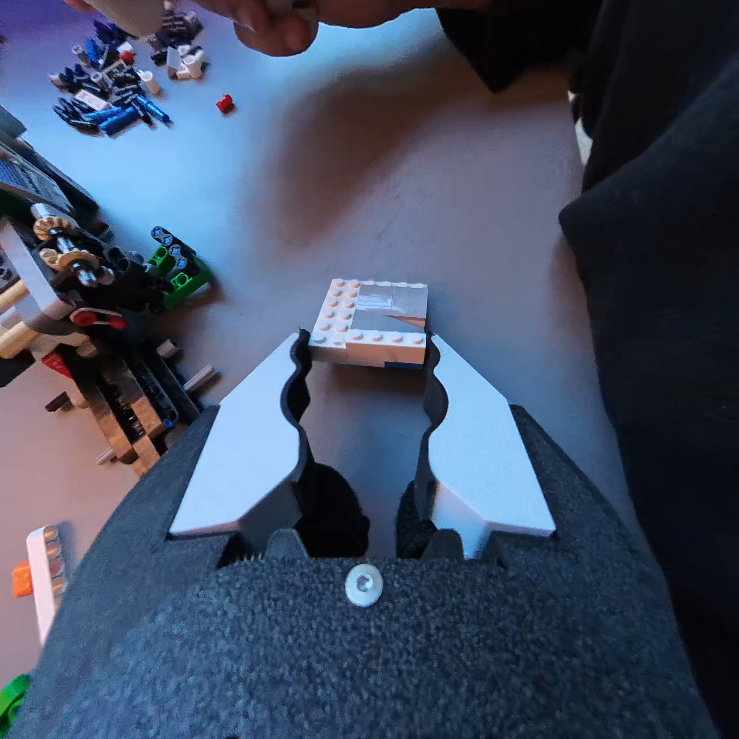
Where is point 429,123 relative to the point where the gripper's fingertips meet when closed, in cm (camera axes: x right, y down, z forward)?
(3.5, -12.8, 2.8)

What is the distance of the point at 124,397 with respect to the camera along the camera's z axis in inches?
5.69

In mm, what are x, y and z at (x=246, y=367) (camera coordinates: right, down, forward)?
(-63, -1, 159)

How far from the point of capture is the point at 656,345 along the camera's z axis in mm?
125

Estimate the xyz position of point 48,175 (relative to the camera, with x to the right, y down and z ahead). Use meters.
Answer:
(-0.167, -0.101, 0.162)

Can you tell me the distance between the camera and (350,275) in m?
0.16

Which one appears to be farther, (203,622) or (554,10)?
(554,10)

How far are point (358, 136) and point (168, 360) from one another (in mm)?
167

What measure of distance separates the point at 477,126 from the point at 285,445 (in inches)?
8.00

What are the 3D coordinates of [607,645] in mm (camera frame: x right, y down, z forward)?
(34, 39, 44)

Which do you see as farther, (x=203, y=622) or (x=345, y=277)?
(x=345, y=277)

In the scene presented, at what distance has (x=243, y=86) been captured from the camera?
0.20 metres

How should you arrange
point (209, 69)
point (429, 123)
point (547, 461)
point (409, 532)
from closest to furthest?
point (547, 461) < point (409, 532) < point (429, 123) < point (209, 69)

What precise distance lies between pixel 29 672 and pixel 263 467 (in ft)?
0.59

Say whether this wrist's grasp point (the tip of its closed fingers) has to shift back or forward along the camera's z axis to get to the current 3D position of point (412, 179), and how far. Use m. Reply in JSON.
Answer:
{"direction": "forward", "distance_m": 0.021}

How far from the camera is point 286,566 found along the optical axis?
5.2 cm

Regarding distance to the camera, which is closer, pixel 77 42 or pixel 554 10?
pixel 554 10

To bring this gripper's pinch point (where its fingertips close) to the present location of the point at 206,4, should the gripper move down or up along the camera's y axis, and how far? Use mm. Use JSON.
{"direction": "up", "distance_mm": 157}

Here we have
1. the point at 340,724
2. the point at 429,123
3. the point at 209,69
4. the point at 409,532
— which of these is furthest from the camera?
the point at 209,69

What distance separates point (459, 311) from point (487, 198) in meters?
0.07

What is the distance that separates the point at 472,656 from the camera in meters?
0.04

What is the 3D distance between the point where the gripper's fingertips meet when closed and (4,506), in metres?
0.20

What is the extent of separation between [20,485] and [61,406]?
44 millimetres

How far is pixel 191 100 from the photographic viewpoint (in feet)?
0.65

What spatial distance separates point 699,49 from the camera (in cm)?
11.9

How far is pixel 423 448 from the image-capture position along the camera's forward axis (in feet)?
0.27

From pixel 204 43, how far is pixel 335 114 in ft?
0.37
